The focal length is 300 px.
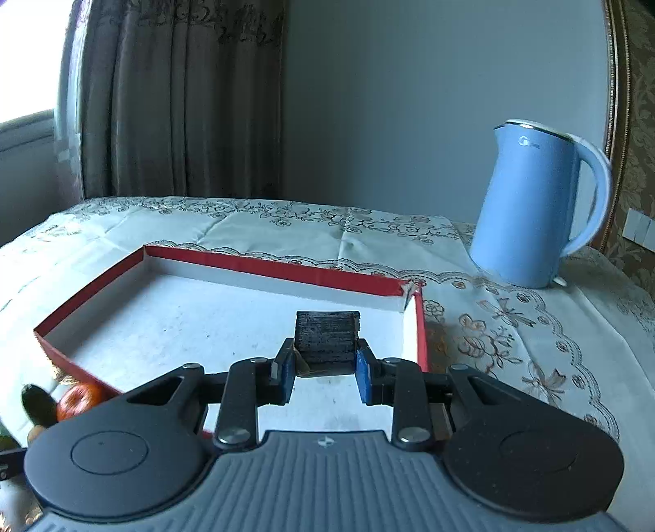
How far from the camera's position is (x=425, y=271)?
393 mm

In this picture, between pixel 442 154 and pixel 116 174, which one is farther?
pixel 442 154

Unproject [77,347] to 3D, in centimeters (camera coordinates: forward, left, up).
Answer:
(21.2, 23.1, -7.0)

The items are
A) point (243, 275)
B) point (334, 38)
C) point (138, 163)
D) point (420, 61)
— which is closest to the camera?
point (243, 275)

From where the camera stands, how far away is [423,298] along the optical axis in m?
0.342

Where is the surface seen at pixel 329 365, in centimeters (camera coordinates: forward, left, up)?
(12.9, -0.2, -4.0)

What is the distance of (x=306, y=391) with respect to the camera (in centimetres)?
21.4

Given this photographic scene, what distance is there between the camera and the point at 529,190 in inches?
13.34

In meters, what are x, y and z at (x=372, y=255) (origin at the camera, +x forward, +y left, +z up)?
(0.425, -0.067, 0.024)

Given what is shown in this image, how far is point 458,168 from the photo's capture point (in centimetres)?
99.9

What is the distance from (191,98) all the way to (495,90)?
104.6cm

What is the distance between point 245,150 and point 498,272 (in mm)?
1081

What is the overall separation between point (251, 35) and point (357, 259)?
1.113 metres

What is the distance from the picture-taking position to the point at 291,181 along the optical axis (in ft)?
4.313

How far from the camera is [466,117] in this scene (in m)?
0.914

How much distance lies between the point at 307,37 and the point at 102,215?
42.40 inches

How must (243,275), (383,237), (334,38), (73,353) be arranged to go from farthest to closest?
(334,38), (383,237), (243,275), (73,353)

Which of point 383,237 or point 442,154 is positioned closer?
point 383,237

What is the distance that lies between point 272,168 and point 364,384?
133.1cm

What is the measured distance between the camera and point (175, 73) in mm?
724

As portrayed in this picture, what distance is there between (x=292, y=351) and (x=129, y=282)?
11.18 inches

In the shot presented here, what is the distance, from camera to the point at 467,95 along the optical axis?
2.882ft

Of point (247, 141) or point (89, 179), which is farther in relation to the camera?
point (247, 141)
